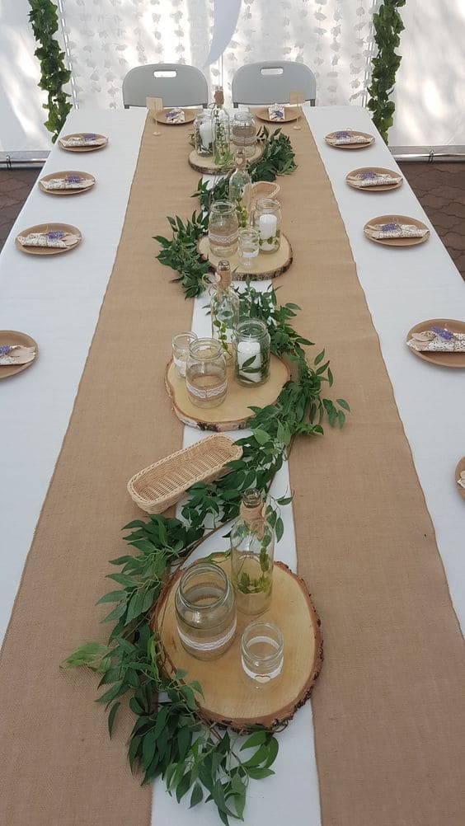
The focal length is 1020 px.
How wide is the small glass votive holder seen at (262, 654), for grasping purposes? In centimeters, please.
7.7 cm
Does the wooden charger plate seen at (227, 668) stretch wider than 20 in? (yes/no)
No
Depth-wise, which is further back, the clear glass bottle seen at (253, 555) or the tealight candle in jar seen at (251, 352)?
The tealight candle in jar
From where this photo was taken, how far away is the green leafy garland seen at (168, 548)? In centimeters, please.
201.1 cm
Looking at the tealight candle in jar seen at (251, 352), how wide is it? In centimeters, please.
8.5 cm
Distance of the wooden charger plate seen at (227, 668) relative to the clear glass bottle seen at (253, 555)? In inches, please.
8.4 in
